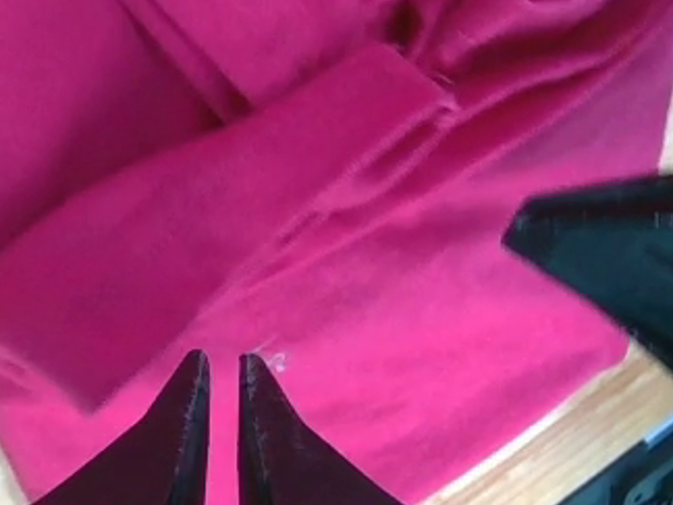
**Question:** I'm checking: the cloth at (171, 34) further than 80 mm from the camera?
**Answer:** Yes.

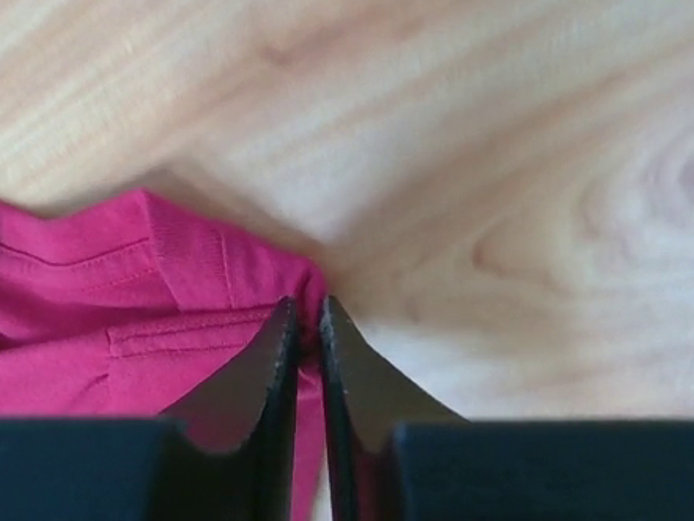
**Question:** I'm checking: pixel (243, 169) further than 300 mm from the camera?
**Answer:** No.

